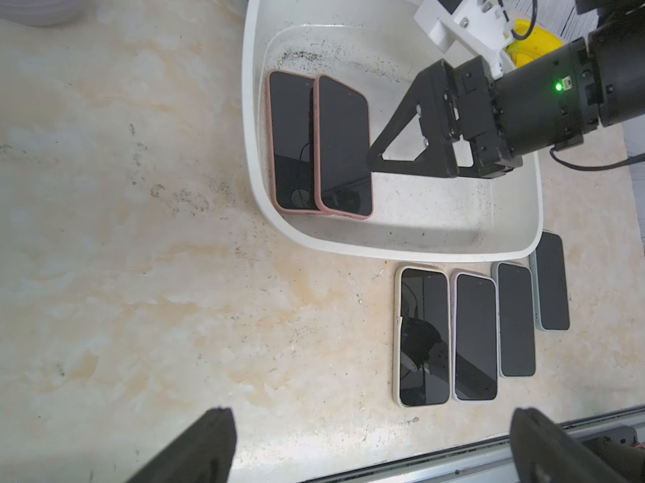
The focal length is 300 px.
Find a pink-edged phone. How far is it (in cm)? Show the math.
Position in the image: (289, 87)
Opposite edges: (289, 72), (295, 213)
Size in pixels = sqrt((295 - 289)^2 + (213 - 72)^2) = 141 px
Actual size: about 14.4 cm
Depth = focal length * actual size / size in pixels = 300 * 14.4 / 141 = 30.6 cm
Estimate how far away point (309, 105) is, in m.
0.325
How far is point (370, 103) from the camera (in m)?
0.379
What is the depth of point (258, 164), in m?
0.229
